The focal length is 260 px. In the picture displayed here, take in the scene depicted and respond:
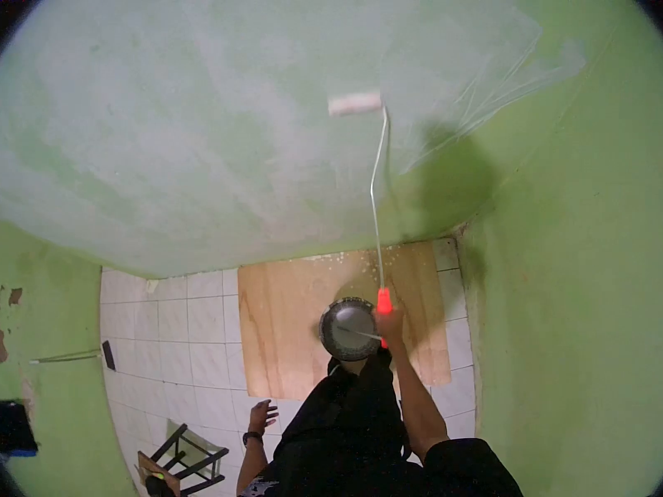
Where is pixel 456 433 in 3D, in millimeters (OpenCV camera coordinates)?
(713, 1063, 1052)

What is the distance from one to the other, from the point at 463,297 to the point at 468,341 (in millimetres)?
269

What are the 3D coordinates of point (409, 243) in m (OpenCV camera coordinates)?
(0.481, -0.032, 1.537)

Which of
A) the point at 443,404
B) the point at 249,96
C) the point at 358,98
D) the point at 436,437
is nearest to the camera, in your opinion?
the point at 436,437

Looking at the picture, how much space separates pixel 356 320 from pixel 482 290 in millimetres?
713

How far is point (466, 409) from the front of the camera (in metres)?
1.13

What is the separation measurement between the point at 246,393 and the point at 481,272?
1538mm

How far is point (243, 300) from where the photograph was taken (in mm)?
1517

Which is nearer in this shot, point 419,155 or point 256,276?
point 419,155

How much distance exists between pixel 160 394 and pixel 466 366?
212.7cm

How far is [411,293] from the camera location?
141.0 centimetres

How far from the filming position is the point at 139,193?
2.263ft

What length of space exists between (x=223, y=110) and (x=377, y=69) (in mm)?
324

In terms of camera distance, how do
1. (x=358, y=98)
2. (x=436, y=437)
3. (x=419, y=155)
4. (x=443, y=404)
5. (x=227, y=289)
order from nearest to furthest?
(x=436, y=437) < (x=358, y=98) < (x=419, y=155) < (x=443, y=404) < (x=227, y=289)

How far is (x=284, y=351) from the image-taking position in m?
1.41

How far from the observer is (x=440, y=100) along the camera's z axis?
48.5 cm

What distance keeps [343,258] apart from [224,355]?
3.199 ft

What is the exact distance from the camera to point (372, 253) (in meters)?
1.51

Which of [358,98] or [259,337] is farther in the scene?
[259,337]

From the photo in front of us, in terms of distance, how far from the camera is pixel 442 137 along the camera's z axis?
24.42 inches

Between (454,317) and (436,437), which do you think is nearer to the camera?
(436,437)

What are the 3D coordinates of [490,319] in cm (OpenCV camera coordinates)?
(80.9, 35.6, 108.7)

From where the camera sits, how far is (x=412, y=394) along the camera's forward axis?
0.44 m
